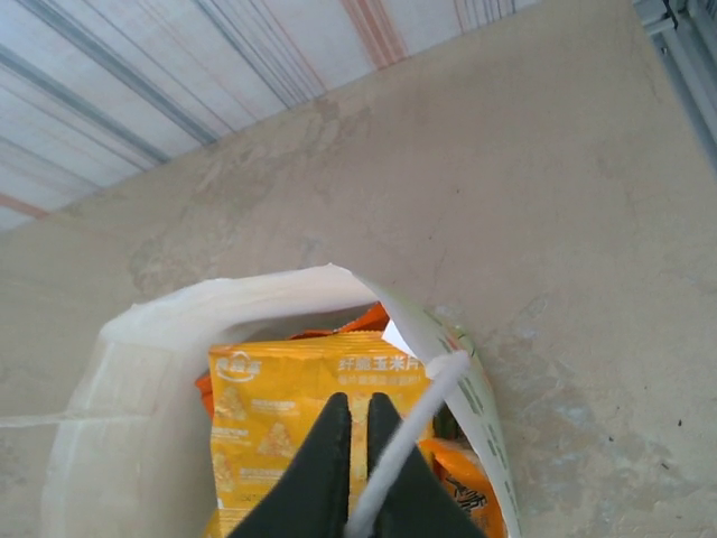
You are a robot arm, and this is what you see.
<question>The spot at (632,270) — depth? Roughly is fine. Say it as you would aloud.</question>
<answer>thirty-six centimetres</answer>
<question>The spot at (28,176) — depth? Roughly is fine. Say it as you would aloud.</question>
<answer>sixty-three centimetres</answer>
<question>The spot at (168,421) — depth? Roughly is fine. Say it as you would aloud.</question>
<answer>twenty-five centimetres</answer>
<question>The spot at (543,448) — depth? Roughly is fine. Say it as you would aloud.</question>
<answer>thirty-five centimetres</answer>
